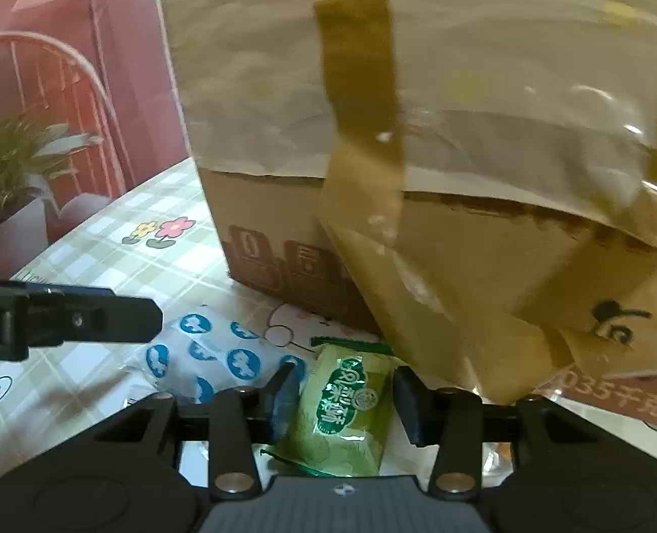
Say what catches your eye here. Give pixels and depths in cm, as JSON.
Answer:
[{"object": "green snack", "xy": [342, 408], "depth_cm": 12.5}]

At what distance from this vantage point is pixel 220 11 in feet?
0.422

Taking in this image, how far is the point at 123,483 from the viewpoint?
0.163 feet

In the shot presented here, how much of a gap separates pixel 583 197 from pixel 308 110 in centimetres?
10.2

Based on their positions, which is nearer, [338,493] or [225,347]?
[338,493]

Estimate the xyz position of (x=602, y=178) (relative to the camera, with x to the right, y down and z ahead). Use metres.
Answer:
(0.080, -0.027, 0.087)

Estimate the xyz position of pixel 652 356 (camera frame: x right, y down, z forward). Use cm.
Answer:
(12.7, 3.4, 10.3)

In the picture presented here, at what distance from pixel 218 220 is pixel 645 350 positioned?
0.230 m

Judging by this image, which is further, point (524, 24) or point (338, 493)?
point (524, 24)

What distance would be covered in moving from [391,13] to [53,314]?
14.6 cm

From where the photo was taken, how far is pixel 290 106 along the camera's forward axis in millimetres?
139

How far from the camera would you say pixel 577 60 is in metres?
0.073

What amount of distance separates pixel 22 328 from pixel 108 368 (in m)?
0.128

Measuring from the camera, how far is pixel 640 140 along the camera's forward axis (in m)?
0.074

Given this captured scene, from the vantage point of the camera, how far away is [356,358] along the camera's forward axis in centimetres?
14.1

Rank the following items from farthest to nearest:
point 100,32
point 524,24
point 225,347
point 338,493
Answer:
point 100,32, point 225,347, point 524,24, point 338,493

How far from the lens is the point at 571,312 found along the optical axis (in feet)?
0.388

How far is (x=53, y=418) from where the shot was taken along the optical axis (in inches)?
6.87
